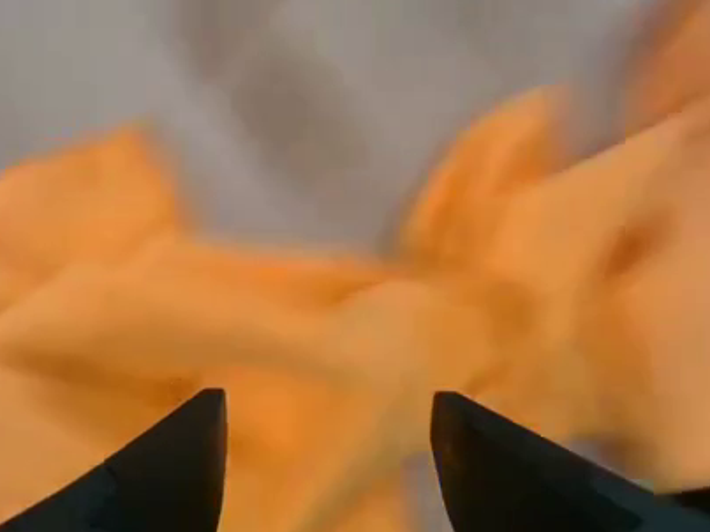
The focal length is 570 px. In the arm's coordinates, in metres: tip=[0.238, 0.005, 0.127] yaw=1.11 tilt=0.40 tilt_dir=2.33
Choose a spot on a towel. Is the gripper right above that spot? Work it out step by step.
Towel: at (571, 300)
Where the gripper would land: (270, 369)
Gap right in the picture ≈ 0.124 m
Gap up in the picture ≈ 0.028 m
Picture right, in the arm's axes = (cos(yaw), sin(yaw)) = (cos(1.11), sin(1.11)) = (0.445, 0.896)
Picture up, in the arm's axes = (-sin(yaw), cos(yaw)) = (-0.896, 0.445)
Move = gap right × picture right + gap up × picture up = 0.124 × (0.445, 0.896) + 0.028 × (-0.896, 0.445) = (0.030, 0.124) m
Goal = tip + move = (0.238, 0.005) + (0.030, 0.124) = (0.268, 0.129) m
Distance to move = √(0.030² + 0.124²) = 0.128 m
Lined up (within 0.02 m)? 0.128 ≥ 0.02, so no
